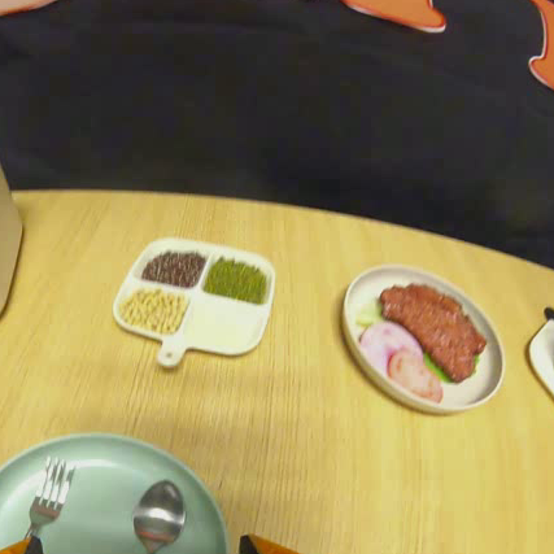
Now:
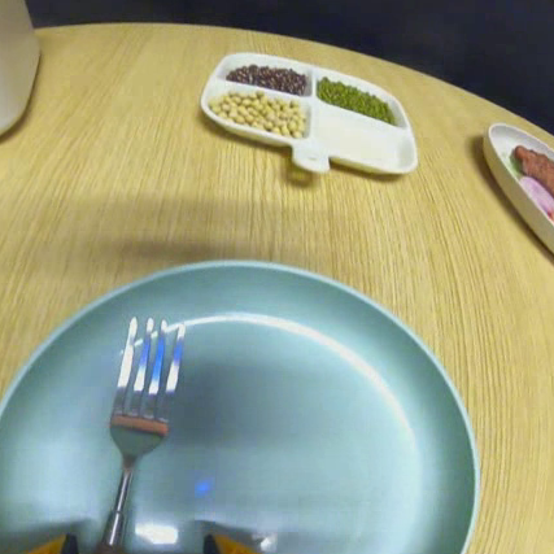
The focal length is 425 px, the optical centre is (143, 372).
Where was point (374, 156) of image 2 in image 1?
[227, 339]
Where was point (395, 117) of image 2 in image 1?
[263, 293]
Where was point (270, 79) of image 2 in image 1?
[173, 270]
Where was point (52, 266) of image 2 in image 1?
[11, 424]
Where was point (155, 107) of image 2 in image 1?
[90, 305]
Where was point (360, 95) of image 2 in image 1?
[242, 272]
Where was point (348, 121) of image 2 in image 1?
[217, 307]
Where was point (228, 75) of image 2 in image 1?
[143, 269]
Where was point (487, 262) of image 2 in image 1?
[309, 411]
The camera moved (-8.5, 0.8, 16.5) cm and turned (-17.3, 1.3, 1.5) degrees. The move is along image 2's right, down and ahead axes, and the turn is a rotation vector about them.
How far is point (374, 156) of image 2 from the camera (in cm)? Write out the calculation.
Same point in image 1: (227, 339)
Lens distortion: too large to triangulate
Estimated depth ≈ 22.2 cm
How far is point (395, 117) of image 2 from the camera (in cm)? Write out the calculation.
Same point in image 1: (263, 293)
Lens distortion: too large to triangulate
Estimated depth ≈ 24.0 cm
